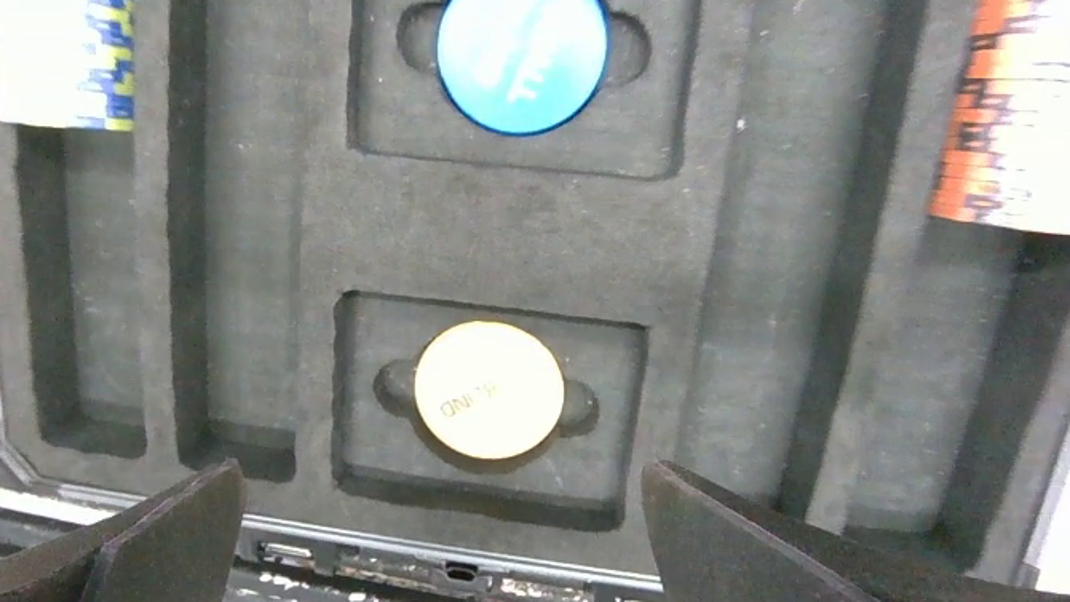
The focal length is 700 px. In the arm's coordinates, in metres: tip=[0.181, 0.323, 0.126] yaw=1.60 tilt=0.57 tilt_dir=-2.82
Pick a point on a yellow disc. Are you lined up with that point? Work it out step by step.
Yellow disc: pixel (491, 387)
Going straight down, the gripper lands at: (486, 369)
Offset right in the picture ≈ 0.001 m
Offset up in the picture ≈ -0.006 m
Picture right, in the arm's axes = (cos(yaw), sin(yaw)) = (cos(1.60), sin(1.60)) = (-0.029, 1.000)
Picture up, in the arm's axes = (-sin(yaw), cos(yaw)) = (-1.000, -0.029)
Move = offset right × picture right + offset up × picture up = 0.001 × (-0.029, 1.000) + (-0.006) × (-1.000, -0.029) = (0.006, 0.001) m
Goal = tip + move = (0.181, 0.323) + (0.006, 0.001) = (0.187, 0.324) m
Distance to move = √(0.006² + 0.001²) = 0.006 m
Lined up (within 0.02 m)? 0.006 < 0.02, so yes
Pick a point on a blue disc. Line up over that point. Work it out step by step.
Blue disc: pixel (523, 43)
Going straight down, the gripper lands at: (486, 369)
Offset right in the picture ≈ 0.010 m
Offset up in the picture ≈ 0.099 m
Picture right, in the arm's axes = (cos(yaw), sin(yaw)) = (cos(1.60), sin(1.60)) = (-0.029, 1.000)
Picture up, in the arm's axes = (-sin(yaw), cos(yaw)) = (-1.000, -0.029)
Move = offset right × picture right + offset up × picture up = 0.010 × (-0.029, 1.000) + 0.099 × (-1.000, -0.029) = (-0.099, 0.007) m
Goal = tip + move = (0.181, 0.323) + (-0.099, 0.007) = (0.082, 0.330) m
Distance to move = √((-0.099)² + 0.007²) = 0.099 m
Already lined up (within 0.02 m)? 0.099 ≥ 0.02, so no
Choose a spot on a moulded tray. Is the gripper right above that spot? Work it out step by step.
Moulded tray: pixel (483, 216)
Going straight down, the gripper lands at: (486, 369)
Offset right in the picture ≈ 0.000 m
Offset up in the picture ≈ 0.050 m
Picture right, in the arm's axes = (cos(yaw), sin(yaw)) = (cos(1.60), sin(1.60)) = (-0.029, 1.000)
Picture up, in the arm's axes = (-sin(yaw), cos(yaw)) = (-1.000, -0.029)
Move = offset right × picture right + offset up × picture up = 0.000 × (-0.029, 1.000) + 0.050 × (-1.000, -0.029) = (-0.050, -0.001) m
Goal = tip + move = (0.181, 0.323) + (-0.050, -0.001) = (0.131, 0.322) m
Distance to move = √((-0.050)² + (-0.001)²) = 0.050 m
Lined up (within 0.02 m)? 0.050 ≥ 0.02, so no
